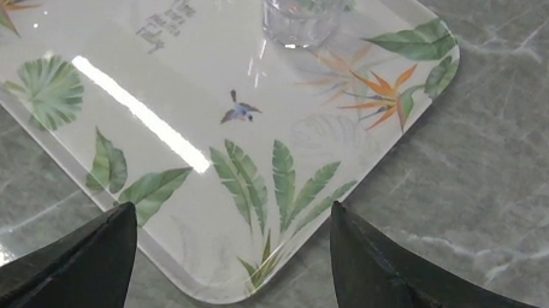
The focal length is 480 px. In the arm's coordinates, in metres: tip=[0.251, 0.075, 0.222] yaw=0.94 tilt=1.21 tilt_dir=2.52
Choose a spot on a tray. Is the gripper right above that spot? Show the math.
Tray: pixel (124, 51)
Where the gripper would land: (246, 277)
Error right in the image ≈ -0.105 m
Error up in the image ≈ 0.187 m
Image right, in the arm's axes = (cos(yaw), sin(yaw)) = (cos(0.94), sin(0.94)) = (0.590, 0.808)
Image up, in the arm's axes = (-sin(yaw), cos(yaw)) = (-0.808, 0.590)
Move = error right * image right + error up * image up = -0.105 * (0.590, 0.808) + 0.187 * (-0.808, 0.590) = (-0.213, 0.025) m
Target = tip + move = (0.251, 0.075) + (-0.213, 0.025) = (0.038, 0.100) m
Distance to move = sqrt((-0.213)^2 + 0.025^2) = 0.214 m
Lined up (within 0.02 m)? 0.214 >= 0.02, so no
